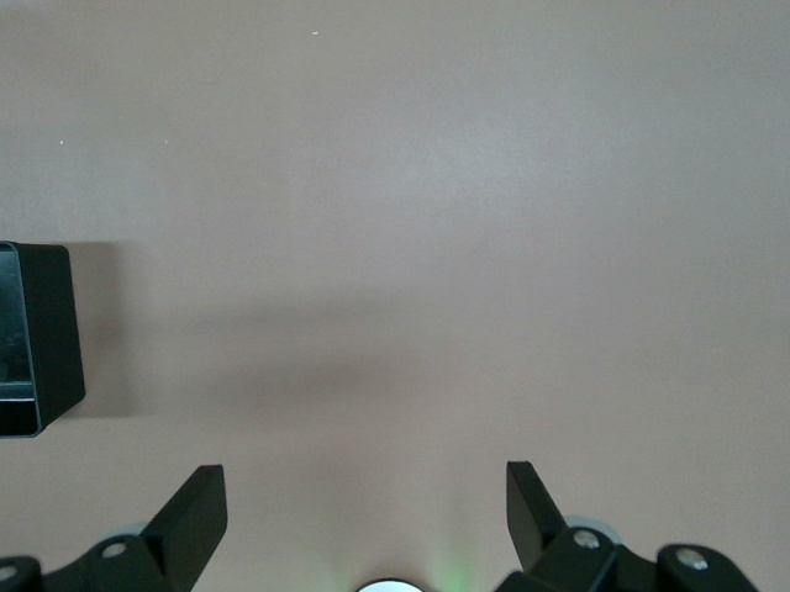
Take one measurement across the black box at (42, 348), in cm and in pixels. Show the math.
Physical size ≈ 22.8 cm
Endpoints: (42, 246), (42, 429)
Apparent size = 429 - 246 = 183 px
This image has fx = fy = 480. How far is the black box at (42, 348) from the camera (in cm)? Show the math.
Depth = focal length · physical size / apparent size = 480 · 22.8 / 183 = 59.8 cm
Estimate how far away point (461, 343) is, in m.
0.671
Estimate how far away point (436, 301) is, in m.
0.662
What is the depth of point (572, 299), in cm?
66.1
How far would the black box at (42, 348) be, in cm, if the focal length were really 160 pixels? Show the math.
Depth = focal length · physical size / apparent size = 160 · 22.8 / 183 = 19.9 cm
